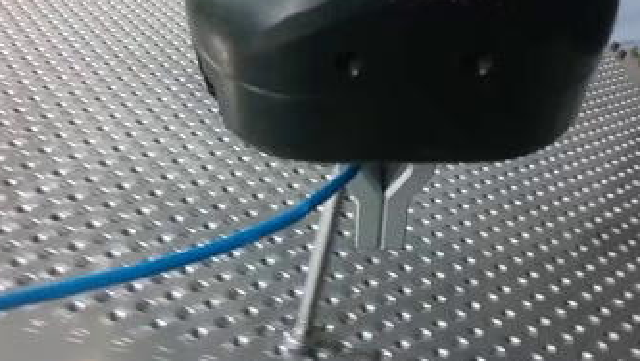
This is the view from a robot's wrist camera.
true distance the point at column 548, row 231 to the thin metal post near column 314, row 279: 0.214 meters
the thin metal post near column 314, row 279 depth estimate: 0.259 meters
line length the point at column 498, row 258 to the point at column 350, row 298: 0.110 meters
estimated 3D distance, the point at column 81, row 79 to the point at column 27, row 262: 0.214 meters
the point at column 331, row 342 observed depth: 0.286 meters
the point at column 81, row 79 distance from viewpoint: 0.472 meters
camera-nearest of the point at column 27, row 262 and the point at column 548, row 231: The point at column 27, row 262
the point at column 147, row 254 depth: 0.318 meters
